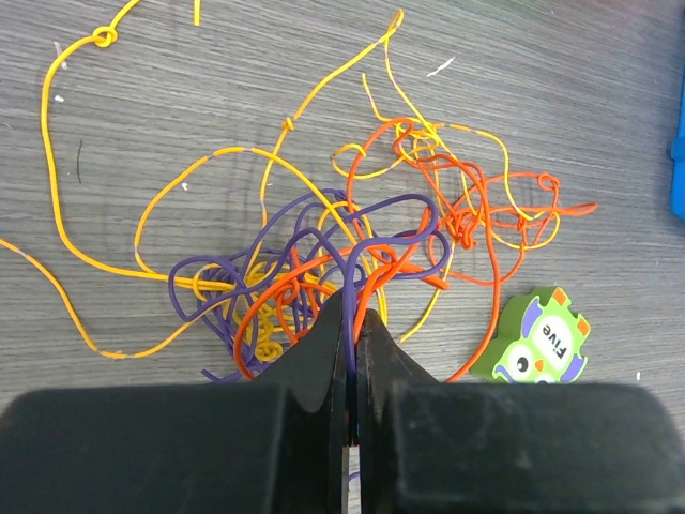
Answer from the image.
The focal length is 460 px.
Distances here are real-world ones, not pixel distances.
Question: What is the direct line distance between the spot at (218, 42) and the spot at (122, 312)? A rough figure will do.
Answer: I'd say 13 cm.

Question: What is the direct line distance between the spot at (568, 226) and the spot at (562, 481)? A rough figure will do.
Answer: I'd say 29 cm.

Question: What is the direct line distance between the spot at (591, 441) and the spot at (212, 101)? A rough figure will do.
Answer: I'd say 21 cm.

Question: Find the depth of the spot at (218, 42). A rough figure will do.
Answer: Looks like 21 cm.

